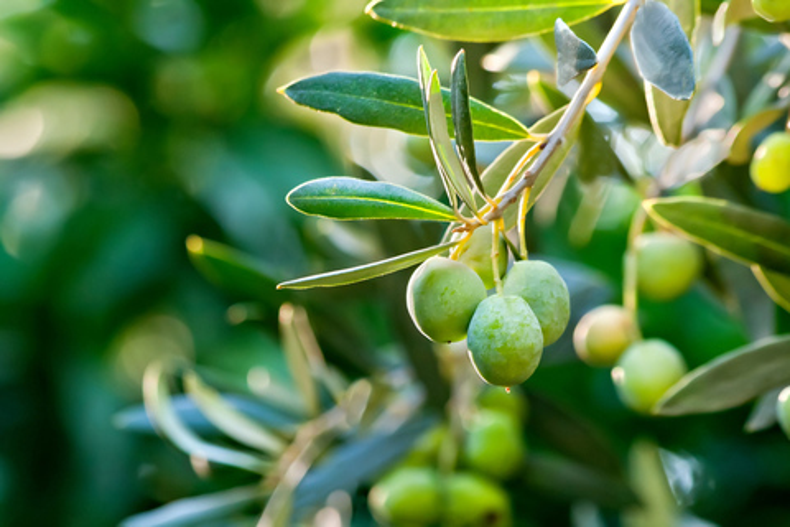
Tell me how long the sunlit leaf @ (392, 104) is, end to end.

Looks like 2.3 inches.

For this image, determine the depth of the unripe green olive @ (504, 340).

The unripe green olive @ (504, 340) sits about 10.1 inches away.

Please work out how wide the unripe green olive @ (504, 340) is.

About 0.6 inches across.

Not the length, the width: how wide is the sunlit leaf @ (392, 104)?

Just about 0.5 inches.

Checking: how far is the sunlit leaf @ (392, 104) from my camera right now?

Approximately 11.5 inches.

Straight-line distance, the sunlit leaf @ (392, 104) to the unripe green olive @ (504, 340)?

2.7 inches

